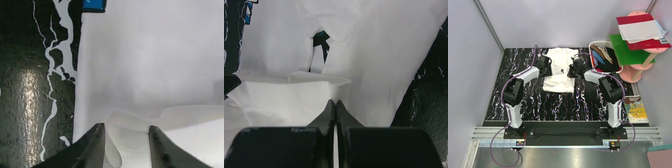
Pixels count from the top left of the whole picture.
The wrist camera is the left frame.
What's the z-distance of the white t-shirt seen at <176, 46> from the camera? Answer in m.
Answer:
0.18
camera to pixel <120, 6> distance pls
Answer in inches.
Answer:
6
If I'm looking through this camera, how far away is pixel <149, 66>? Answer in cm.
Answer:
18
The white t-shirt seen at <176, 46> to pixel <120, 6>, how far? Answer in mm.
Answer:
53
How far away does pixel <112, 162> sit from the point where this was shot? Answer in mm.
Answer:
175
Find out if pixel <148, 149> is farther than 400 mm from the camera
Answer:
nope
